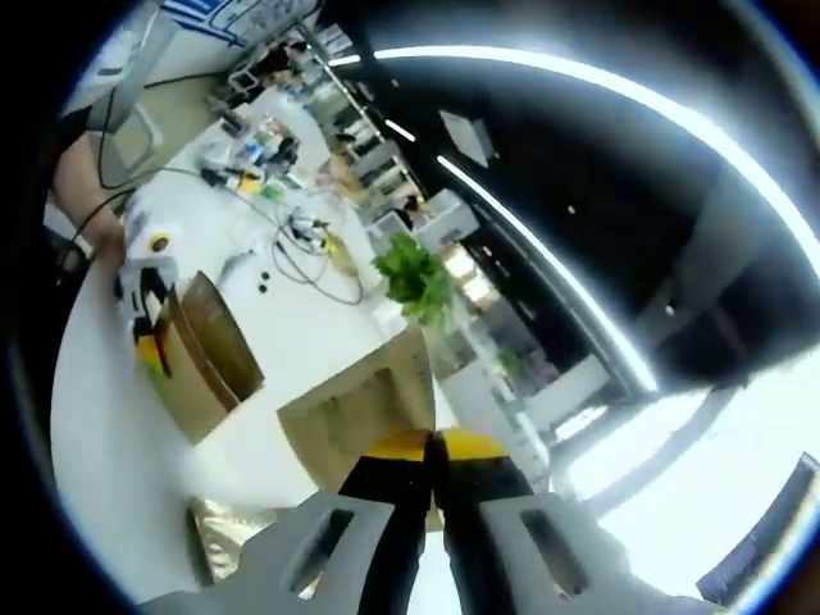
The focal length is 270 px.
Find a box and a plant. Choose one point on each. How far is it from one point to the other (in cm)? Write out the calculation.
Box: at (214, 372), depth ≈ 16.0 cm
Plant: at (417, 276), depth ≈ 90.0 cm
Difference in the image plane ≈ 20.1 cm
Depth difference = 90.0 − 16.0 = 74.0 cm
Distance = √(difference in the image plane² + depth difference²) = √(20.1² + 74.0²) = 76.7 cm
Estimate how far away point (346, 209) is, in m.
1.542
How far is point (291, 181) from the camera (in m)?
0.684
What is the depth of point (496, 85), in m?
2.275
